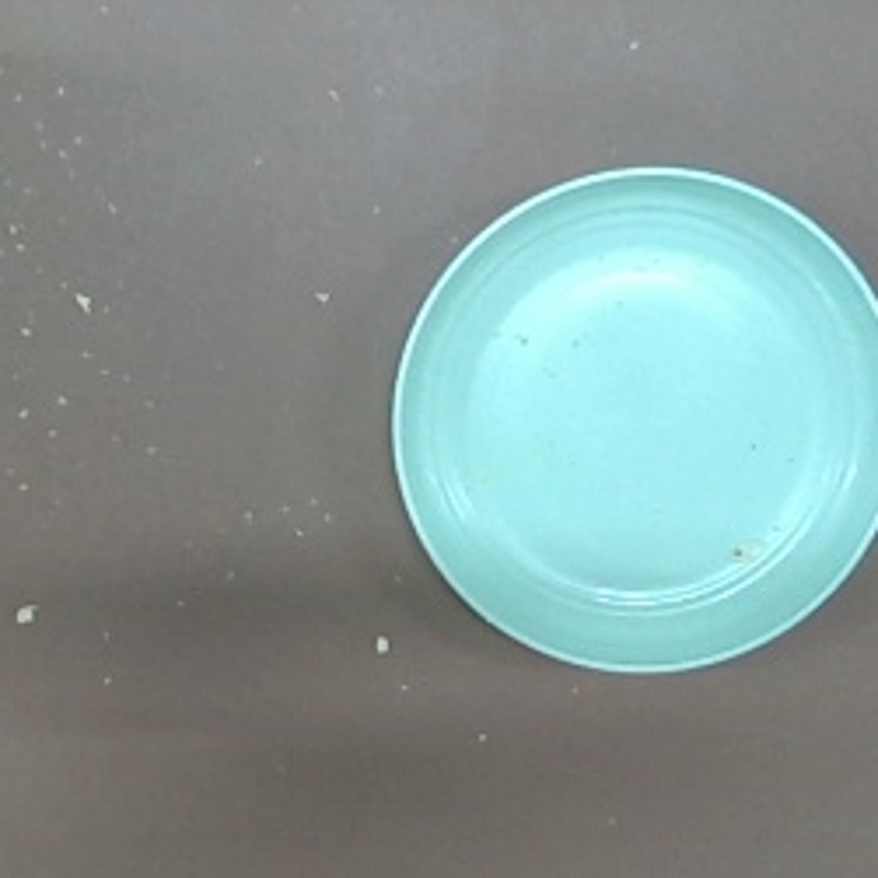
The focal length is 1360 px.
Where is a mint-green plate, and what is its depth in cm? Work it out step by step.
Pixel: (648, 379)
Edges: (648, 169), (648, 669)
Apparent size = 669 − 169 = 500 px
Actual size ≈ 19.8 cm
Depth = focal length × actual size ÷ apparent size = 1360 × 19.8 ÷ 500 = 53.9 cm
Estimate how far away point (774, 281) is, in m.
0.529
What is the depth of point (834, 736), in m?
0.564
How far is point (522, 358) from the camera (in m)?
0.542
